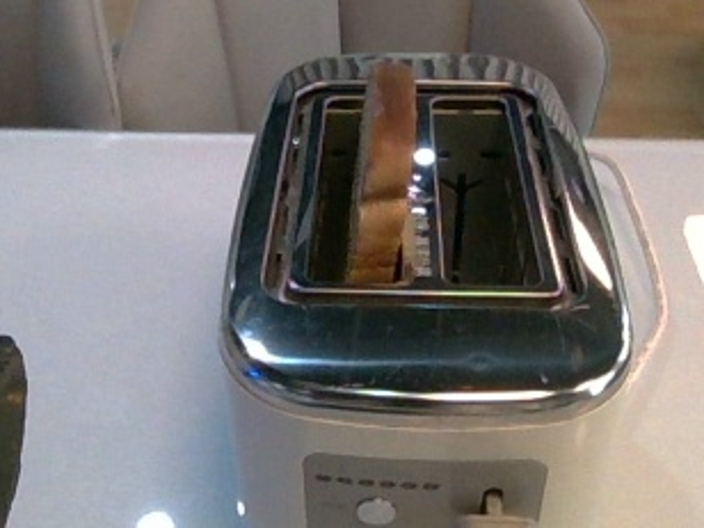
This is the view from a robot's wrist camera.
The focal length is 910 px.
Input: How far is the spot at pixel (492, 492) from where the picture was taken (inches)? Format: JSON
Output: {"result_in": 12.7}
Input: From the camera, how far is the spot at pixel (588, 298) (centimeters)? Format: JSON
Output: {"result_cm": 33.8}
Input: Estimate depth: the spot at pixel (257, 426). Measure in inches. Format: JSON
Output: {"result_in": 12.8}
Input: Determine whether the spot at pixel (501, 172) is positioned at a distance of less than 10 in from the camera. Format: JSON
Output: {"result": false}
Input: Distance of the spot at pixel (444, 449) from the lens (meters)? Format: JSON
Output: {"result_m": 0.313}
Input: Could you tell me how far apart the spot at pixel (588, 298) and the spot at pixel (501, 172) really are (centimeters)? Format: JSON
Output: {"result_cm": 13.4}
